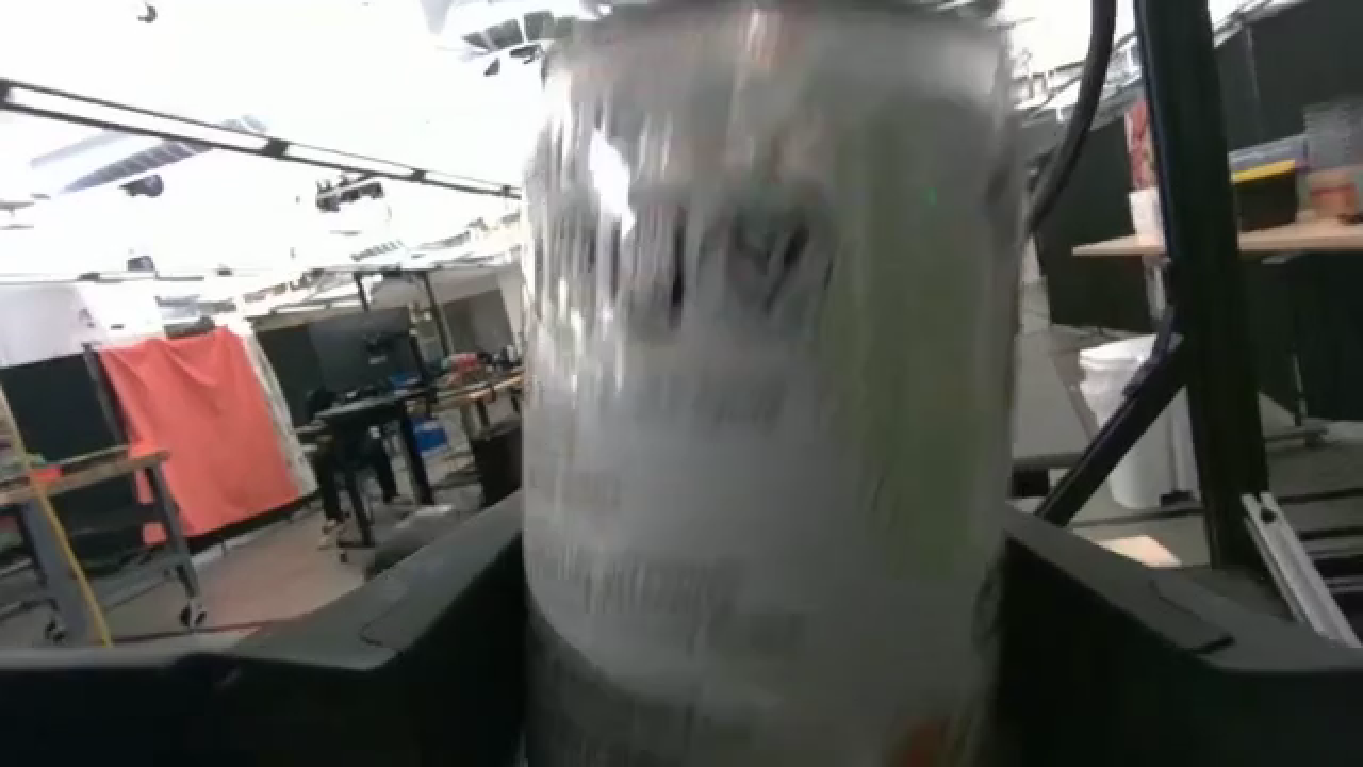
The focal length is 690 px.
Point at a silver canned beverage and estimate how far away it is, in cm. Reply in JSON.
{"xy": [774, 192], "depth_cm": 6.6}
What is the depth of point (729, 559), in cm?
7.2
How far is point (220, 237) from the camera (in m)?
4.791
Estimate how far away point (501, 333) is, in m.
5.366
